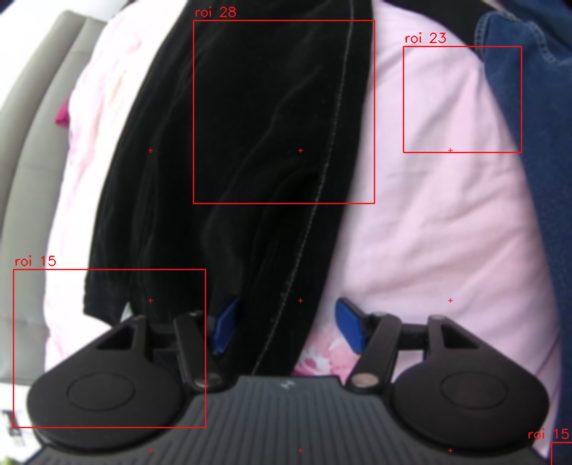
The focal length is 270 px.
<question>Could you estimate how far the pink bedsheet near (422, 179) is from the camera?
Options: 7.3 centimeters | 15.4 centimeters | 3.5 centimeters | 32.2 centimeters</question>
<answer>15.4 centimeters</answer>
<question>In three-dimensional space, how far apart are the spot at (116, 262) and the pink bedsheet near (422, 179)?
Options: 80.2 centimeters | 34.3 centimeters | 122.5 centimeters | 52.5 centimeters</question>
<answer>34.3 centimeters</answer>
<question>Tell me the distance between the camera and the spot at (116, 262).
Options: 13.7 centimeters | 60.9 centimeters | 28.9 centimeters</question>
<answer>28.9 centimeters</answer>
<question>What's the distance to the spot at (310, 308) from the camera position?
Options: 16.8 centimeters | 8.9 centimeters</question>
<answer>16.8 centimeters</answer>
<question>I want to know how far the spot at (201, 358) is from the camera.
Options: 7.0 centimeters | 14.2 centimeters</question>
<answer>7.0 centimeters</answer>
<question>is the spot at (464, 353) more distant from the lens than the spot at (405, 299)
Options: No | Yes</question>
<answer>No</answer>
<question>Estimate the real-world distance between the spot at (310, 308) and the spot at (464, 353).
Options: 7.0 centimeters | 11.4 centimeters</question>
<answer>11.4 centimeters</answer>
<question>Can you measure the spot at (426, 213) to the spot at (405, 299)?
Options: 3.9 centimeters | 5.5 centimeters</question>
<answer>5.5 centimeters</answer>
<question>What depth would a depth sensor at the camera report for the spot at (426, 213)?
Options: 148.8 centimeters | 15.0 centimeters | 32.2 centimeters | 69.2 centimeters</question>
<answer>15.0 centimeters</answer>
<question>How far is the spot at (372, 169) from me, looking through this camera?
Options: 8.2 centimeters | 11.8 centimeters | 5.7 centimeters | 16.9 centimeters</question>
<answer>16.9 centimeters</answer>
